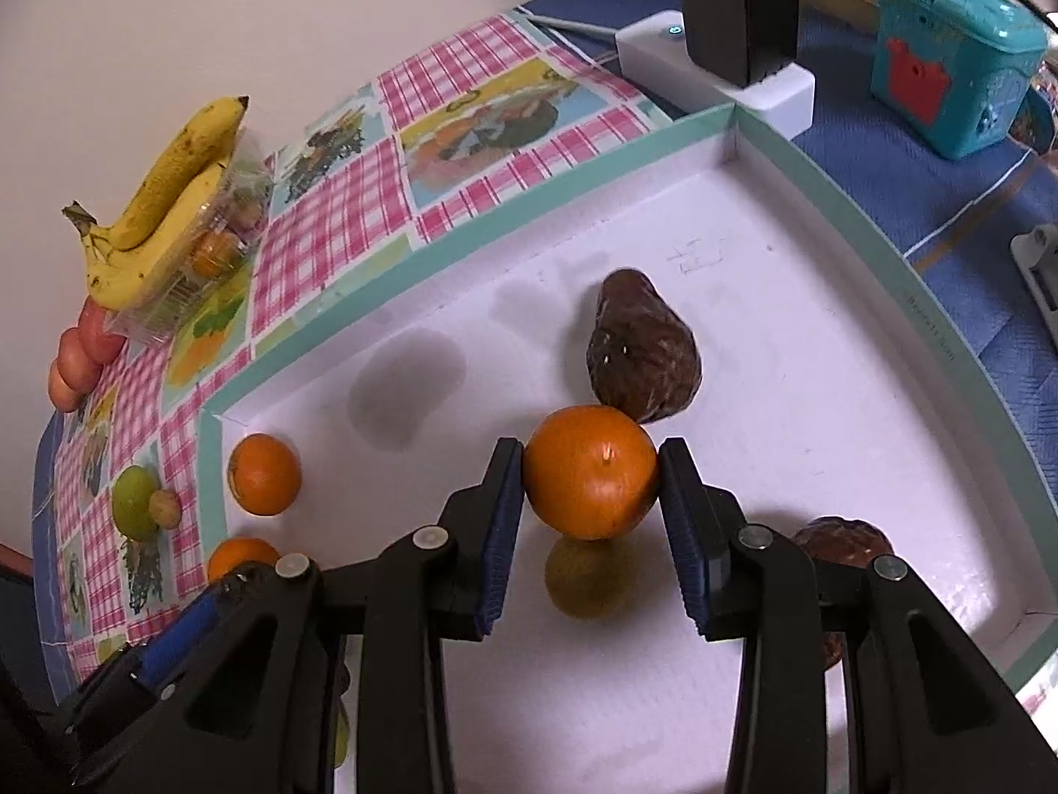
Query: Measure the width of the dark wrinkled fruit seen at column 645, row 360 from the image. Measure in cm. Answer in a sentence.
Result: The estimated width of the dark wrinkled fruit seen at column 645, row 360 is 3.0 centimetres.
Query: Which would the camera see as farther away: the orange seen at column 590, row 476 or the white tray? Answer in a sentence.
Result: Of the orange seen at column 590, row 476 and the white tray, the camera is farther from the white tray.
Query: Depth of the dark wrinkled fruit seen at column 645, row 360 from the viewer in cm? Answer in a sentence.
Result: The estimated depth of the dark wrinkled fruit seen at column 645, row 360 from the camera is 12.2 centimetres.
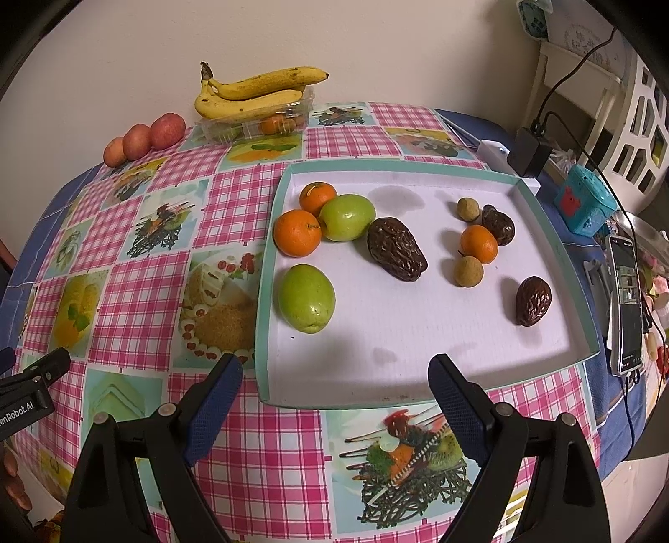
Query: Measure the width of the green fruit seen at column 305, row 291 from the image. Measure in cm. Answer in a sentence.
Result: The estimated width of the green fruit seen at column 305, row 291 is 3.9 centimetres.
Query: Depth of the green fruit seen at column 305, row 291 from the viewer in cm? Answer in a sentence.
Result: The estimated depth of the green fruit seen at column 305, row 291 from the camera is 16.1 centimetres.
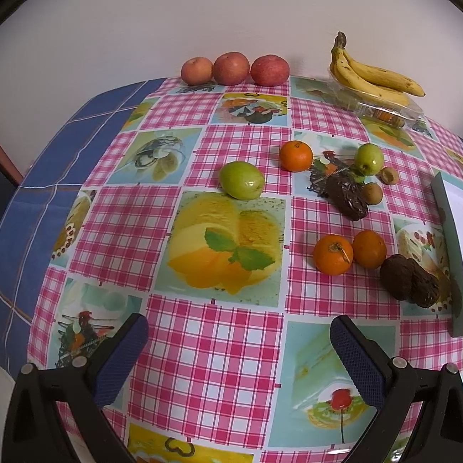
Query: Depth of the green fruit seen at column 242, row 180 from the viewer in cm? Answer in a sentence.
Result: The estimated depth of the green fruit seen at column 242, row 180 from the camera is 19.7 centimetres.
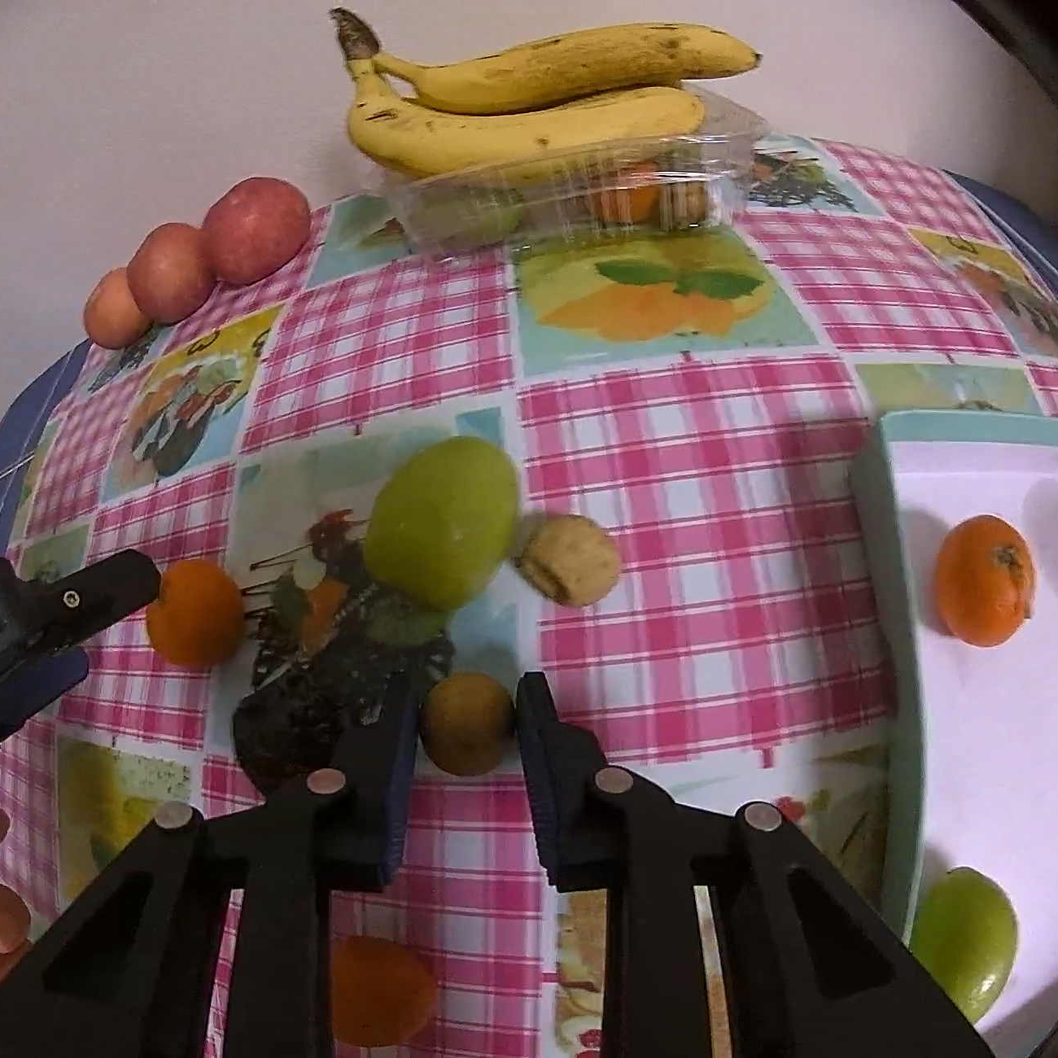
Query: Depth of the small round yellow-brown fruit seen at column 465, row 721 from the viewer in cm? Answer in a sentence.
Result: The estimated depth of the small round yellow-brown fruit seen at column 465, row 721 from the camera is 11.3 centimetres.
